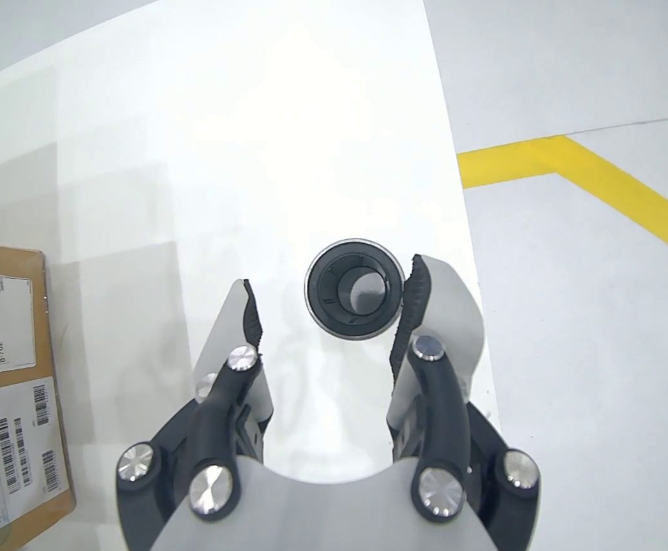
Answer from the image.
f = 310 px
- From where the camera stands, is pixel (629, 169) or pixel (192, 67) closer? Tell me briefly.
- Should be pixel (192, 67).
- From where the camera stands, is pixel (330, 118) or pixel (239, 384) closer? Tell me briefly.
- Should be pixel (239, 384).
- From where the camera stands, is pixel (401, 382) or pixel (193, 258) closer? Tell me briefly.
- Should be pixel (401, 382).
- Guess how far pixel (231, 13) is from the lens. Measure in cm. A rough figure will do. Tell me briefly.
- The depth is 25 centimetres.
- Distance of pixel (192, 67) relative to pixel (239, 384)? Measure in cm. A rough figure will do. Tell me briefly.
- Around 29 centimetres, point to point.
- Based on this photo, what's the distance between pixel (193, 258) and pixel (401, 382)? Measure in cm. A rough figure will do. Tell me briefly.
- About 21 centimetres apart.
